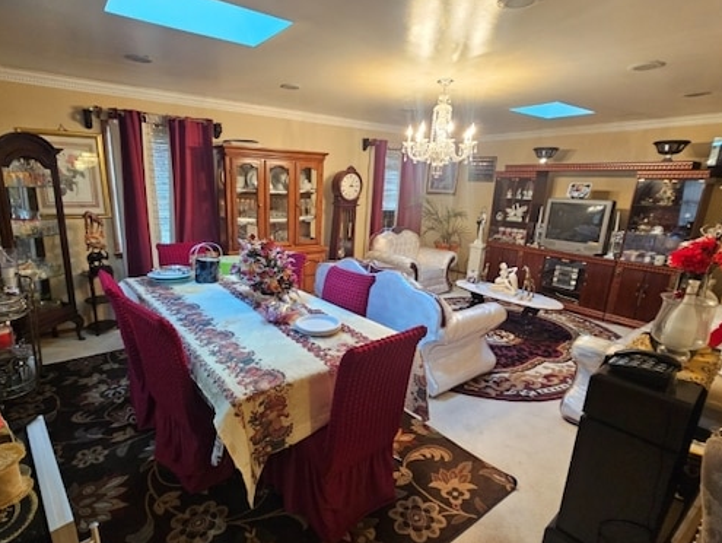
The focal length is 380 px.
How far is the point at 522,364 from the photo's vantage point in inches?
136

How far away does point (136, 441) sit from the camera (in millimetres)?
2031

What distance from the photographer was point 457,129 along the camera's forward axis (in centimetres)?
547

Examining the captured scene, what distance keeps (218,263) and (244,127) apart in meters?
2.25

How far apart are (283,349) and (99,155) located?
304 cm

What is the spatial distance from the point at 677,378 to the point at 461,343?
1.44 m

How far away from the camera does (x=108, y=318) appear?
12.1 ft

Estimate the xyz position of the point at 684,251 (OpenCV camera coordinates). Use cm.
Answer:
(134, -7, 176)

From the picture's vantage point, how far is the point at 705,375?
5.46 feet

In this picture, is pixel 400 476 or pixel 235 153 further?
pixel 235 153

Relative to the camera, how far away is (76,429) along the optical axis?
81.1 inches

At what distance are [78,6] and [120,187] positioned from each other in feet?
6.56

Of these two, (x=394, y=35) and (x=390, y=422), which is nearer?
(x=390, y=422)

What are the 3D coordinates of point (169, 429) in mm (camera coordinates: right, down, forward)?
(-966, 798, 1783)

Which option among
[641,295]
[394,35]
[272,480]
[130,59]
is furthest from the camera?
[641,295]

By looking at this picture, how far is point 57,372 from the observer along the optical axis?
2.62 metres

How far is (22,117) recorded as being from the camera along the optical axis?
115 inches

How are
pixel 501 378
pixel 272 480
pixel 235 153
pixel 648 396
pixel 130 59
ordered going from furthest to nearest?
pixel 235 153, pixel 501 378, pixel 130 59, pixel 272 480, pixel 648 396

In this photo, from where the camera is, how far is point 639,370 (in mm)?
1463

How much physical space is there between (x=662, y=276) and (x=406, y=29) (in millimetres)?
4053

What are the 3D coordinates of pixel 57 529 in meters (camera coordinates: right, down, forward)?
(-0.65, 0.55, 0.72)

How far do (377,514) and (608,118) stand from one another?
488 centimetres

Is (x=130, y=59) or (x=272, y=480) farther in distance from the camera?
(x=130, y=59)
